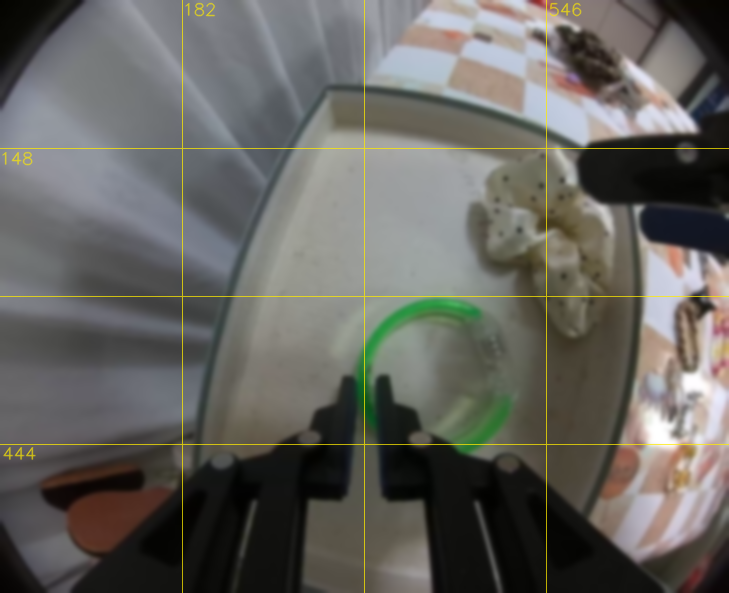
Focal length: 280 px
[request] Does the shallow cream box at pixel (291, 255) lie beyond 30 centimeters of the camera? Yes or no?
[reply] No.
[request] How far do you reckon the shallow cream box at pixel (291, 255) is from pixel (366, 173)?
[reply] 6.7 centimeters.
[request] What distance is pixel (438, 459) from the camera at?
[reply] 6.7 centimeters.
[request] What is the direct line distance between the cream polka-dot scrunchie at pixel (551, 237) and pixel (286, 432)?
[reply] 17.3 centimeters.
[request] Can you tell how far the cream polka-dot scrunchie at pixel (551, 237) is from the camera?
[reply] 11.6 centimeters.
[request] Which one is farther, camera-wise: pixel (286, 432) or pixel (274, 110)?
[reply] Pixel (274, 110).
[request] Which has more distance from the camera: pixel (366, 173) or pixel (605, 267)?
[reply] Pixel (366, 173).
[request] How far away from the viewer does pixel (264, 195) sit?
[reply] 12.9 centimeters.
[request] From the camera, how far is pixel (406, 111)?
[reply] 14.3 centimeters.
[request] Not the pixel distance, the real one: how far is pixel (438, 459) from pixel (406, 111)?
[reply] 18.2 centimeters.
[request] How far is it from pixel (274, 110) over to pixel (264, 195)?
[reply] 39.0 centimeters.
